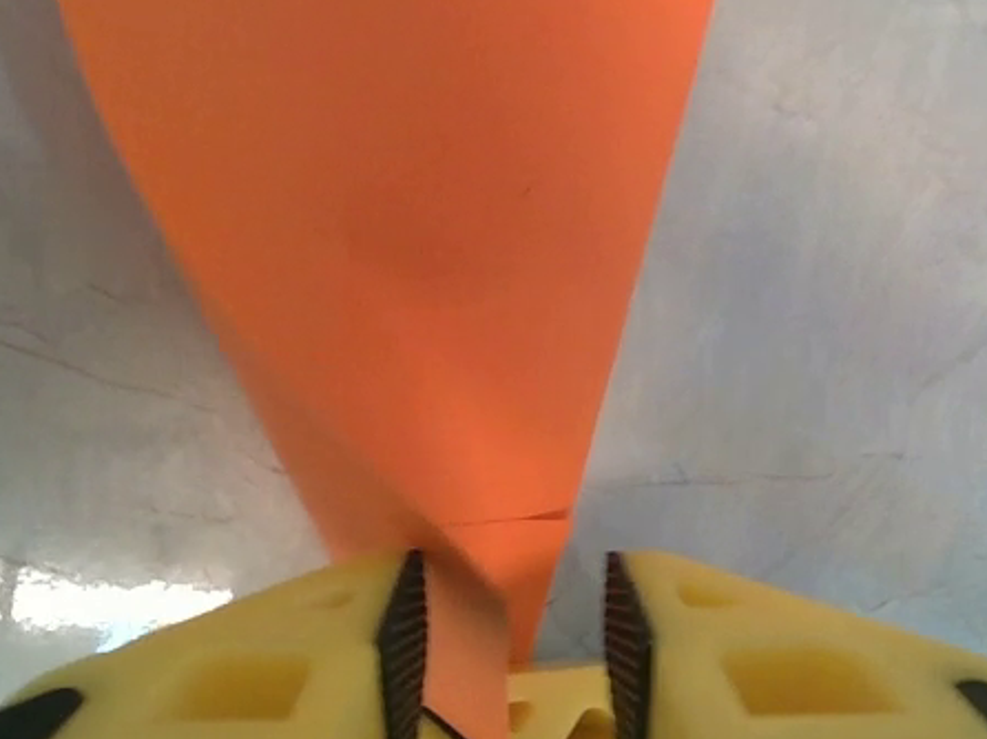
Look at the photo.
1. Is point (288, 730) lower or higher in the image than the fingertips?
lower
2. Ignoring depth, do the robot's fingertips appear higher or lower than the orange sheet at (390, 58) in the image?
lower
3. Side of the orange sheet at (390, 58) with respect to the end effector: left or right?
left
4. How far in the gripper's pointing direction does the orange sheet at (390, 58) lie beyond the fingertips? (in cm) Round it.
5 cm
